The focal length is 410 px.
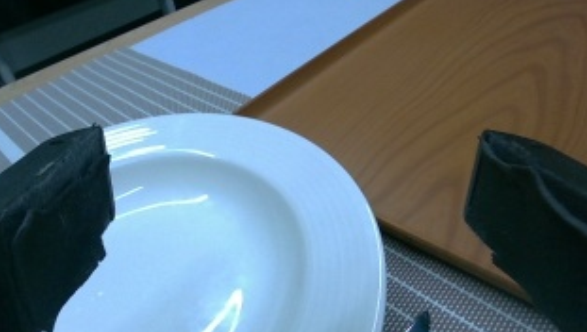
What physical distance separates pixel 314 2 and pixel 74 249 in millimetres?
453

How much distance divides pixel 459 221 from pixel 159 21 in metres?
0.481

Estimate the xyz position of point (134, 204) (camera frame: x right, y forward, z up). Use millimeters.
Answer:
(-88, 220, -21)

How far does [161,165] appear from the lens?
22.7 centimetres

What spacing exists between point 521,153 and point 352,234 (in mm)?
93

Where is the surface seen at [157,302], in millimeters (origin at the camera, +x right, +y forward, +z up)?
(-61, 180, -61)

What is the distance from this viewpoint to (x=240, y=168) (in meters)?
0.215

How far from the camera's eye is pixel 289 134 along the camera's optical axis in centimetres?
21.9

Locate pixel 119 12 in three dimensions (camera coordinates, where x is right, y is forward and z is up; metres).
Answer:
(-0.754, 1.715, 0.667)

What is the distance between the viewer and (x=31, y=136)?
1.020 ft

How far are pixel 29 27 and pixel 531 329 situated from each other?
179.7 cm

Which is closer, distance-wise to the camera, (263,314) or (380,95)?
(263,314)

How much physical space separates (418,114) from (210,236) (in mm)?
159

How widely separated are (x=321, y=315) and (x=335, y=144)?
0.132 metres

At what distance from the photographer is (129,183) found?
0.224 metres

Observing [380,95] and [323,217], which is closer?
[323,217]

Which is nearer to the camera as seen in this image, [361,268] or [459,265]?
[361,268]

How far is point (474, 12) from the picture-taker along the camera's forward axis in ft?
1.298

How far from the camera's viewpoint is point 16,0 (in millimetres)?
1413

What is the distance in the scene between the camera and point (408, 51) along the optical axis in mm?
347

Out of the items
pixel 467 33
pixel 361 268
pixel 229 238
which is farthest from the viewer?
pixel 467 33

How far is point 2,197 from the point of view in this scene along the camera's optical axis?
0.210 ft

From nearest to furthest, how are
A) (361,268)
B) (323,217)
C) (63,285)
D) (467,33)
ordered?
1. (63,285)
2. (361,268)
3. (323,217)
4. (467,33)
